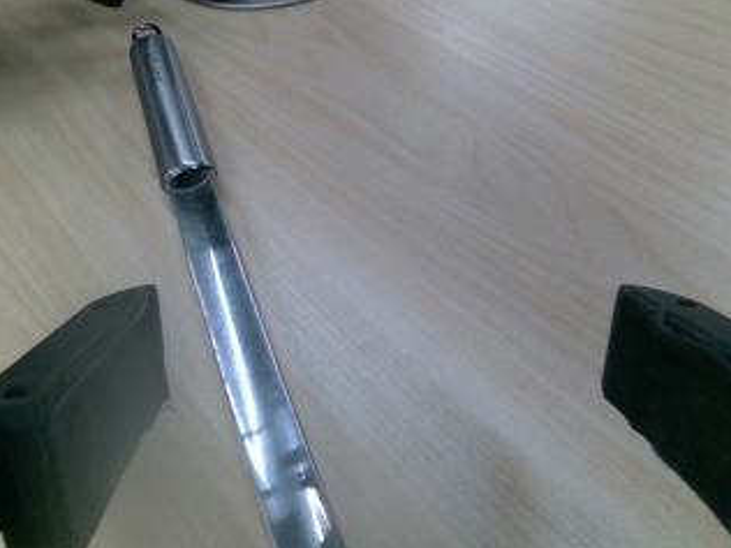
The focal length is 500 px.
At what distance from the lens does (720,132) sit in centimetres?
20.1

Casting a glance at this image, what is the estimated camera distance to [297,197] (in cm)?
19.4

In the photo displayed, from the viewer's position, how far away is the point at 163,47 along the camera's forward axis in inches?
8.87

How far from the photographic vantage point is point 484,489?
0.138 meters

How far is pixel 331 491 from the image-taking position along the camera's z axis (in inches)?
5.49

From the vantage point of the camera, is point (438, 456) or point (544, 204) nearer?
point (438, 456)

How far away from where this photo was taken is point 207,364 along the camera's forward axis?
0.160 metres

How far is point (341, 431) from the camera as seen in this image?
0.148 metres

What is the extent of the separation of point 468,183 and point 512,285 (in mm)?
46

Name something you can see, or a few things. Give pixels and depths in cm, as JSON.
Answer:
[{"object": "flat shaft", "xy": [232, 334], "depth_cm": 16.3}]

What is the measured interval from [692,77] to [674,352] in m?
0.189

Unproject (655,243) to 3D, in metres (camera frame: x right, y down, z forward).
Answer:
(0.099, -0.010, 0.176)

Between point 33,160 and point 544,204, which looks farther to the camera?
point 33,160

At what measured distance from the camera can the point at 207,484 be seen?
141 mm

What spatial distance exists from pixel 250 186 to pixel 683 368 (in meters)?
0.160

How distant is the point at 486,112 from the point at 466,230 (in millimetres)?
62

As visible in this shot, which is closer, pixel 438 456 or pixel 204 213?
pixel 438 456

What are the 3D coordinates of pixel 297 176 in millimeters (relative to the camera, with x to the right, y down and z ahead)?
(-28, -39, 200)
